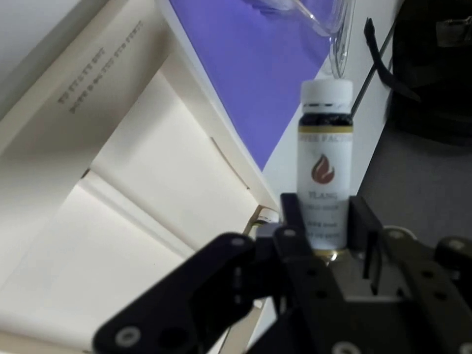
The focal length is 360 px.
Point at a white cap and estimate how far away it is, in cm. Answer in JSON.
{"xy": [327, 96], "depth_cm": 15.1}
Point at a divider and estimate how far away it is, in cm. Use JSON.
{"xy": [138, 215], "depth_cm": 24.0}
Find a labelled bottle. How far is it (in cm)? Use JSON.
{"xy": [325, 157], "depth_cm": 15.4}
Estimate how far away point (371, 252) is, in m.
0.136
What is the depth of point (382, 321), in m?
0.089
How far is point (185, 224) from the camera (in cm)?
28.0
